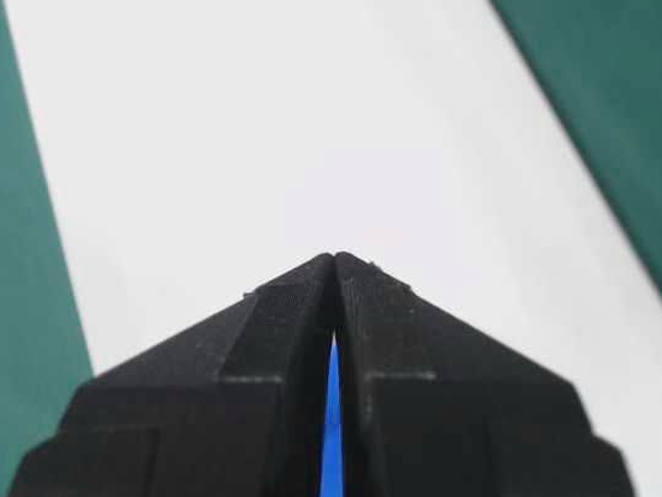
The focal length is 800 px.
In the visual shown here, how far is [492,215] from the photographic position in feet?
1.105

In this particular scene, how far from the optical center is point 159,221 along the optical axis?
0.368 m

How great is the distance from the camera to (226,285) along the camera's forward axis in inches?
13.67

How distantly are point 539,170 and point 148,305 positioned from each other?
0.587ft

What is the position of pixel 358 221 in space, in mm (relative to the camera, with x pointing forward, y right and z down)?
(348, 12, -12)

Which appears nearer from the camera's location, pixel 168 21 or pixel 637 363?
pixel 637 363

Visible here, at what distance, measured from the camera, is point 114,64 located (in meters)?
0.406

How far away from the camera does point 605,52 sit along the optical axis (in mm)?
358

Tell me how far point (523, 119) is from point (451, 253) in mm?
71

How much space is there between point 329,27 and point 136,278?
0.152m

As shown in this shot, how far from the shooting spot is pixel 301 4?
1.311 feet

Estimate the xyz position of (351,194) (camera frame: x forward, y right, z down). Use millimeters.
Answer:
(353, 9, -24)

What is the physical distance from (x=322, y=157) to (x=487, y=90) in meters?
0.080

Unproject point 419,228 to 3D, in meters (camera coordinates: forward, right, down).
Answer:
(0.340, 0.038, -0.008)

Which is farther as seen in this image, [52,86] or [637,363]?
[52,86]

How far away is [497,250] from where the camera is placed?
1.081 ft

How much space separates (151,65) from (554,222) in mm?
212

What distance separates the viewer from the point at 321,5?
397mm

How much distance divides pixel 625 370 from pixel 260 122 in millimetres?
194

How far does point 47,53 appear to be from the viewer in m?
0.418
